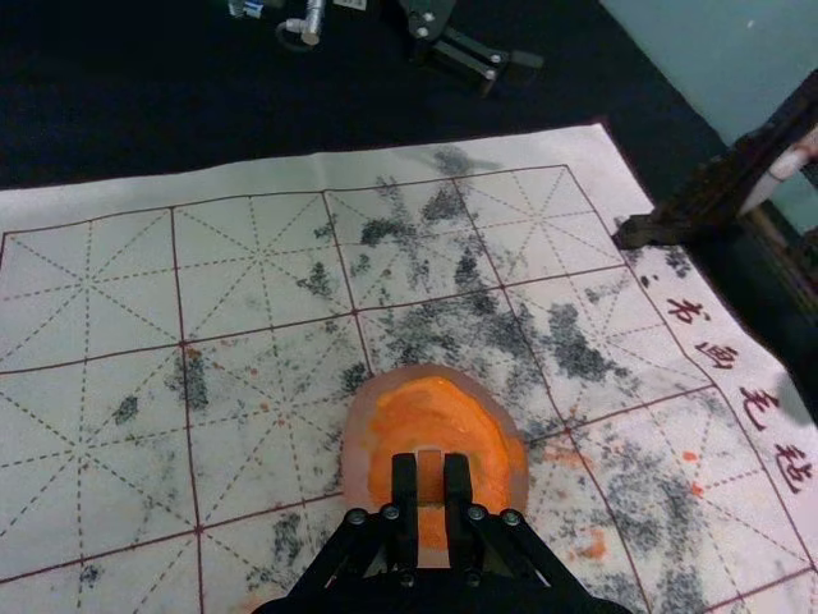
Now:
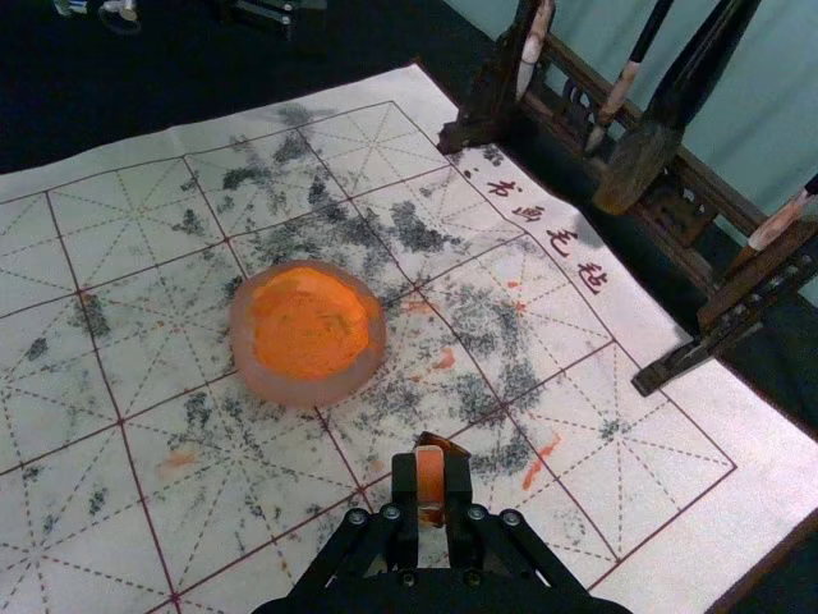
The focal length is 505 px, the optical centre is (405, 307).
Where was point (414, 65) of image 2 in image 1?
[598, 126]
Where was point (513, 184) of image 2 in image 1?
[699, 308]
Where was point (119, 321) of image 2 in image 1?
[219, 394]
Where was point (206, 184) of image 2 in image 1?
[342, 234]
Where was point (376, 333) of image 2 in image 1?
[516, 492]
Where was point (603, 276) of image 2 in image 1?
[807, 469]
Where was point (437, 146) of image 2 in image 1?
[613, 237]
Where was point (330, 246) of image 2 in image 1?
[471, 346]
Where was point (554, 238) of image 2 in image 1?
[748, 400]
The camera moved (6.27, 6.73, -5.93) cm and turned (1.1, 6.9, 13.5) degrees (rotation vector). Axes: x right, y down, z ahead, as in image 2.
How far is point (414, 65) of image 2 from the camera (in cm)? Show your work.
In image 1: (598, 126)
Lens distortion: small
Corrected for the turn = (598, 126) rotated by (-1.1, -6.9, -13.5) degrees = (487, 111)
Disparity in x = 487 - 414 = 73 px
Pixels from centre = 487 - 405 = 82 px
Depth = (focal length * move right - pixels from centre * move ahead) / disparity = (505 * 6.27 - 82 * (-5.93)) / 73 = (3166.35 - (-486.26)) / 73 = 3652.61 / 73 = 50.0 cm
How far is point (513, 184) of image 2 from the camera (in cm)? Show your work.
In image 1: (699, 308)
Lens distortion: small
Corrected for the turn = (699, 308) rotated by (-1.1, -6.9, -13.5) degrees = (617, 260)
Disparity in x = 617 - 513 = 104 px
Pixels from centre = 617 - 405 = 212 px
Depth = (focal length * move right - pixels from centre * move ahead) / disparity = (505 * 6.27 - 212 * (-5.93)) / 104 = (3166.35 - (-1257.16)) / 104 = 4423.51 / 104 = 42.5 cm
